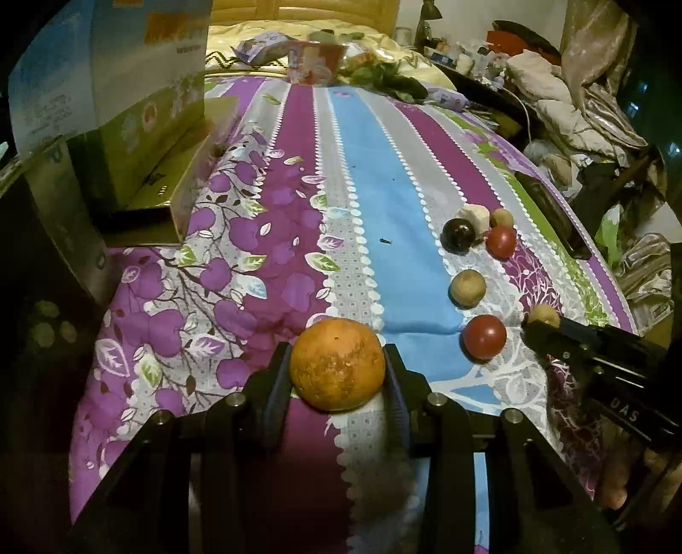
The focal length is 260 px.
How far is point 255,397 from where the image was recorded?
7.9 centimetres

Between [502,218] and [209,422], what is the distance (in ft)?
0.854

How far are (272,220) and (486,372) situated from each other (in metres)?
0.163

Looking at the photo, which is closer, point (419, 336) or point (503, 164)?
point (419, 336)

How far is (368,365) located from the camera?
0.327 feet

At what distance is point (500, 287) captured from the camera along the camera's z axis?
171 millimetres

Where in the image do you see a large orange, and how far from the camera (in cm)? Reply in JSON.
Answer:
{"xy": [337, 363], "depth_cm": 9.6}

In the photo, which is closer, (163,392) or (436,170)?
(163,392)

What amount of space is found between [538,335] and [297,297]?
15.7cm

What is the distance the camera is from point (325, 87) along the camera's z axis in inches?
16.53

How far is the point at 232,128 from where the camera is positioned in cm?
23.2

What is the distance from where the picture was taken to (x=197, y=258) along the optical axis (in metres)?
0.129

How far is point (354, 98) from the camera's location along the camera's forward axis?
0.388 meters

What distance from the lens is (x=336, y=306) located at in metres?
0.138

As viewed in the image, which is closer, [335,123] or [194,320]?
[194,320]

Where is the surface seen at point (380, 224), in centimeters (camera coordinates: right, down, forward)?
(2.8, -4.2, 18.1)

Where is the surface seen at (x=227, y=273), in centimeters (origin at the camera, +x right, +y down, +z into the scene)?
(-6.1, -0.6, 13.2)

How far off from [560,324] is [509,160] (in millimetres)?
352
